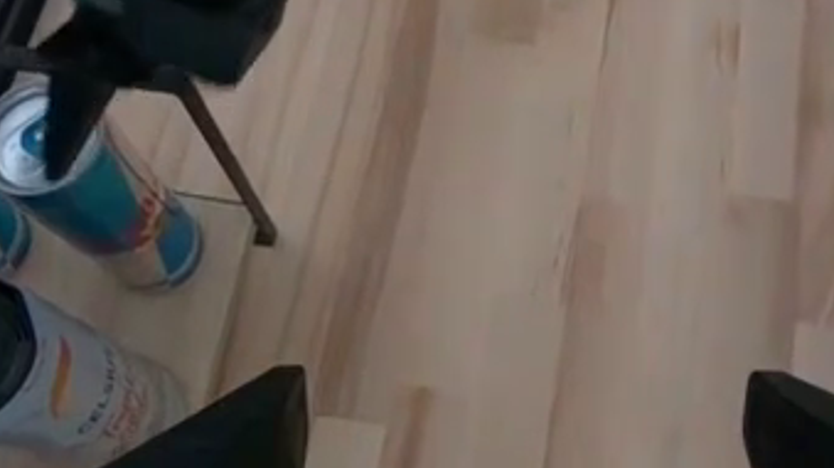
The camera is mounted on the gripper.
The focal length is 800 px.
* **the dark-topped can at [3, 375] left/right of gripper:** left
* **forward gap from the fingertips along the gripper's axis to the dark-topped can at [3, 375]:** 14.2 cm
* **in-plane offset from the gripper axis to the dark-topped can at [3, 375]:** 17.0 cm left; 6.7 cm down
